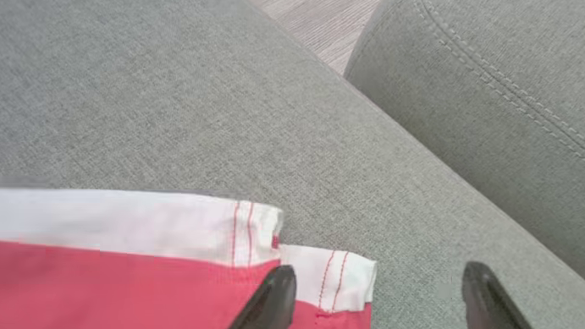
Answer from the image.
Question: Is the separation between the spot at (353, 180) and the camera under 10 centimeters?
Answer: No

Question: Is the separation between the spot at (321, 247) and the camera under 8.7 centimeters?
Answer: No

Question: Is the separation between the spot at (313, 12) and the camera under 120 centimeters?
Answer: Yes

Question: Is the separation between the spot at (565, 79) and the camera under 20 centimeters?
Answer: No

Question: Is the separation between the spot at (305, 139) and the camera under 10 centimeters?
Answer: No

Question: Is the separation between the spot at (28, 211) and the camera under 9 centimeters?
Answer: No

